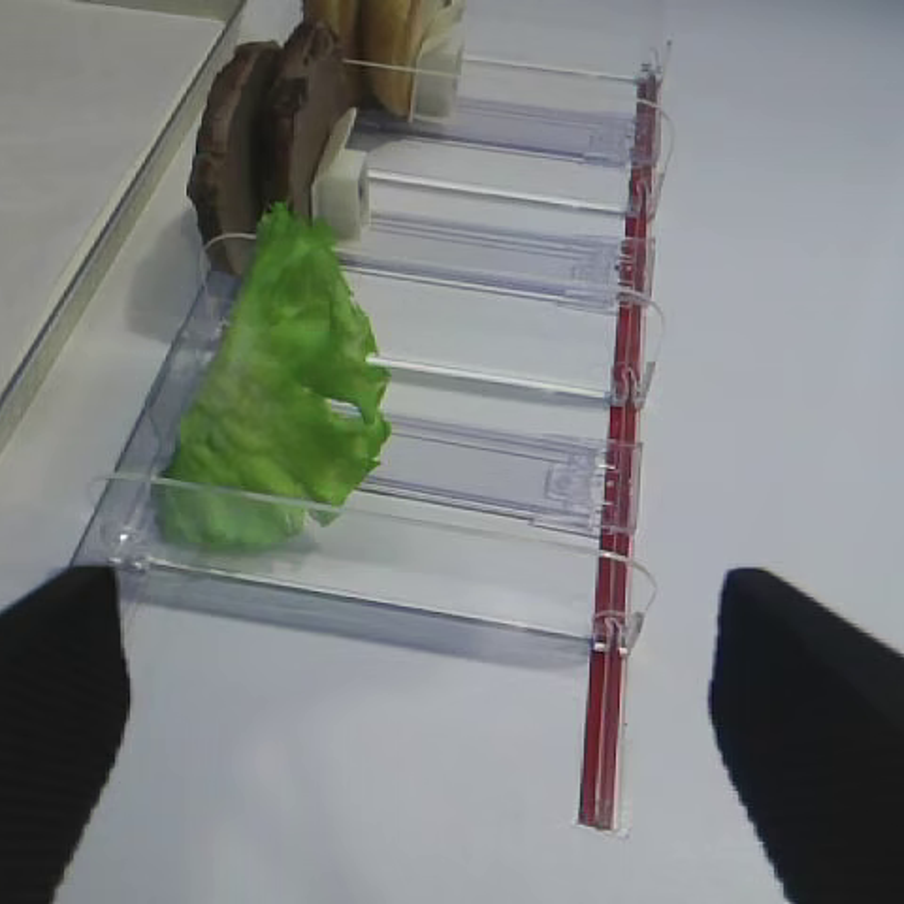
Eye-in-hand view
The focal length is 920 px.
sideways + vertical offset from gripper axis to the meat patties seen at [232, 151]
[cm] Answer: left 6.8 cm, up 4.3 cm
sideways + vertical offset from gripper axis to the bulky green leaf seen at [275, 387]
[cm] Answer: left 4.7 cm, down 2.2 cm
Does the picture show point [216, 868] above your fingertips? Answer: no
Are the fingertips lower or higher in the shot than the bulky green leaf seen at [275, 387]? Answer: lower
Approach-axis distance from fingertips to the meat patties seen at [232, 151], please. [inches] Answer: 9.7 in
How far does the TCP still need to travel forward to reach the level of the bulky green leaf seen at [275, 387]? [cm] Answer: 17.6 cm
